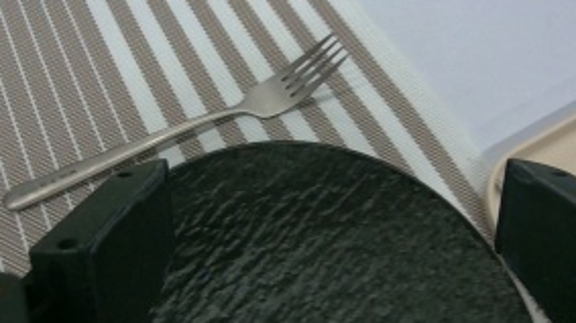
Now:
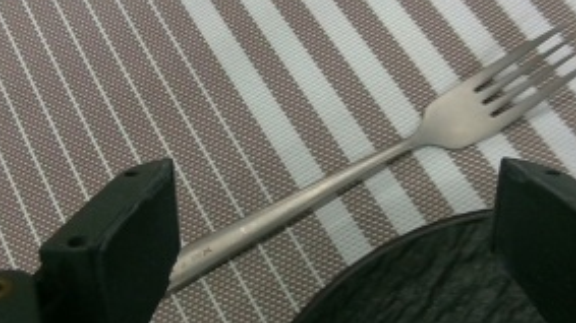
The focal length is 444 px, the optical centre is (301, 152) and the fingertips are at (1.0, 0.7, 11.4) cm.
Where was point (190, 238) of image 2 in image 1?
[65, 163]
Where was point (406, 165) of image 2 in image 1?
[228, 126]
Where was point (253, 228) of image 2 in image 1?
[111, 160]
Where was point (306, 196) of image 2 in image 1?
[154, 141]
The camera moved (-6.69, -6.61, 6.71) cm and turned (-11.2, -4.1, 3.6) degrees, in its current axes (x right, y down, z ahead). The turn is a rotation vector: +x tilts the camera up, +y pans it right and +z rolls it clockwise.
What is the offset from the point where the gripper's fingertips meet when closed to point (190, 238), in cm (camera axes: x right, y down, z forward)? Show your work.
In image 1: (65, 163)
Lens distortion: small
Corrected for the turn = (65, 163) rotated by (11.2, 4.1, -3.6) degrees = (100, 90)
Shift in y = 90 - 238 = -148 px
Pixels from centre = 90 - 152 = -62 px
Depth = (focal length * move down - pixels from centre * move ahead) / shift = (444 * (-6.61) - (-62) * 6.71) / (-148) = (-2934.84 - (-416.02)) / (-148) = -2518.82 / (-148) = 17.0 cm
Right of the camera = (x - centre x) * depth / focal length = (190 - 301) * 17.0 / 444 = -4.2 cm
Down from the camera = (y - centre y) * depth / focal length = (238 - 152) * 17.0 / 444 = 3.3 cm
Offset = (right, down, depth) - fingertips = (-4.2, 3.3, 17.0) - (1.0, 0.7, 11.4) = (-5.2, 2.6, 5.6) cm
Between the fingers? no
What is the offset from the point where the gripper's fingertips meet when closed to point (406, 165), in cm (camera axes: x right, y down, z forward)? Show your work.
In image 1: (228, 126)
Lens distortion: small
Corrected for the turn = (228, 126) rotated by (11.2, 4.1, -3.6) degrees = (254, 41)
Shift in x = 254 - 406 = -152 px
Pixels from centre = 254 - 301 = -47 px
Depth = (focal length * move right - pixels from centre * move ahead) / shift = (444 * (-6.69) - (-47) * 6.71) / (-152) = (-2970.36 - (-315.37)) / (-152) = -2654.99 / (-152) = 17.5 cm
Right of the camera = (x - centre x) * depth / focal length = (406 - 301) * 17.5 / 444 = 4.1 cm
Down from the camera = (y - centre y) * depth / focal length = (165 - 152) * 17.5 / 444 = 0.5 cm
Offset = (right, down, depth) - fingertips = (4.1, 0.5, 17.5) - (1.0, 0.7, 11.4) = (3.1, -0.2, 6.1) cm
Between the fingers? no
